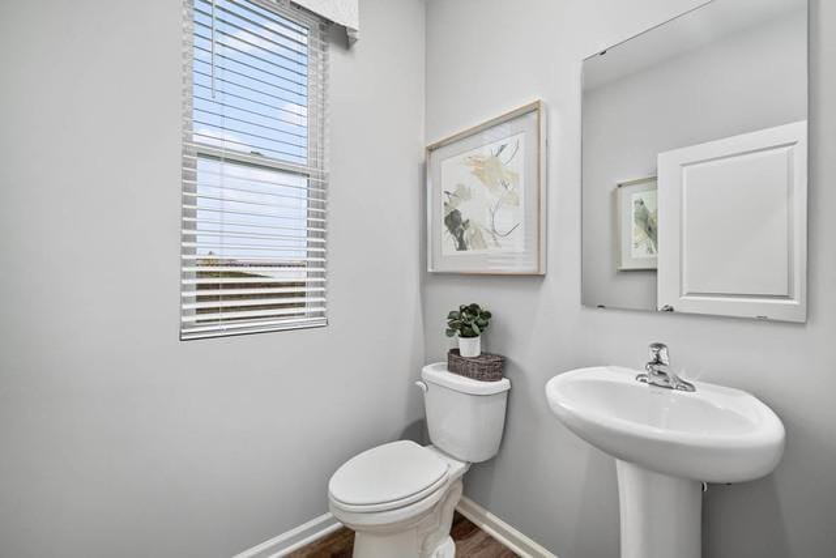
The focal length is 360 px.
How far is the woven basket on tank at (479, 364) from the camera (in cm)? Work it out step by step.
Edges: (446, 362), (505, 369)
Real span: about 24.9 cm
Apparent span = sqrt((505 - 446)^2 + (369 - 362)^2) = 59 px
Depth = focal length * real span / apparent span = 360 * 24.9 / 59 = 151.9 cm
